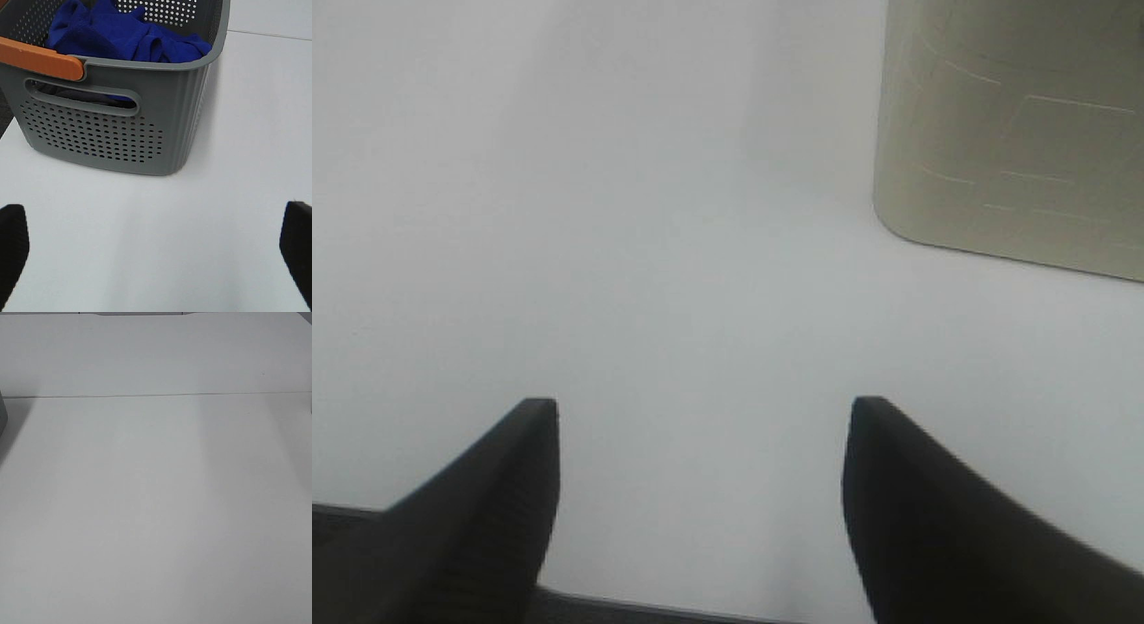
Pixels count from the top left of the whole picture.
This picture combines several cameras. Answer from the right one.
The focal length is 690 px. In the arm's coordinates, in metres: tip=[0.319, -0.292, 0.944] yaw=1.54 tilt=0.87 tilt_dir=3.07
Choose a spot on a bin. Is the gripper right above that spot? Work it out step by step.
Bin: at (1019, 114)
Where the gripper would land: (668, 572)
Error right in the picture ≈ 0.151 m
Error up in the picture ≈ 0.179 m
Picture right, in the arm's axes = (cos(yaw), sin(yaw)) = (cos(1.54), sin(1.54)) = (0.031, 1.000)
Picture up, in the arm's axes = (-sin(yaw), cos(yaw)) = (-1.000, 0.031)
Move = error right × picture right + error up × picture up = 0.151 × (0.031, 1.000) + 0.179 × (-1.000, 0.031) = (-0.174, 0.157) m
Goal = tip + move = (0.319, -0.292) + (-0.174, 0.157) = (0.145, -0.135) m
Distance to move = √((-0.174)² + 0.157²) = 0.234 m
Lined up (within 0.02 m)? 0.234 ≥ 0.02, so no
